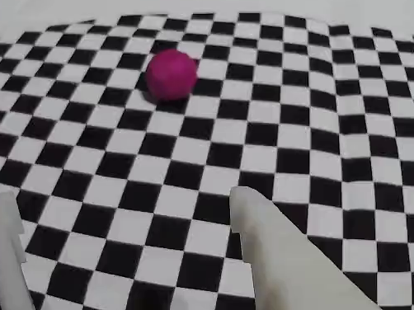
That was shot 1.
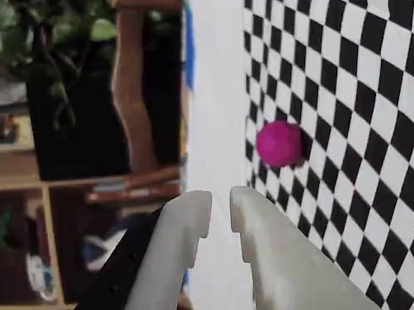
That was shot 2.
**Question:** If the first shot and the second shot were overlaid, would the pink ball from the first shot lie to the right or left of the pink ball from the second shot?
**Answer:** left

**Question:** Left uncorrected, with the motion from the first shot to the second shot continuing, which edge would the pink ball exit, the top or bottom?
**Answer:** bottom

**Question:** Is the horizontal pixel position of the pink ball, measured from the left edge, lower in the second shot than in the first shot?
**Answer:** no

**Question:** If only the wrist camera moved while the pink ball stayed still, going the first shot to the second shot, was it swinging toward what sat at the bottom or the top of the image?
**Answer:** the top

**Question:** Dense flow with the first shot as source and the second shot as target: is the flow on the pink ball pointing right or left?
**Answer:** right

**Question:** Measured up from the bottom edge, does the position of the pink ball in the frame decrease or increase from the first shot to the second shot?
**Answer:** decrease

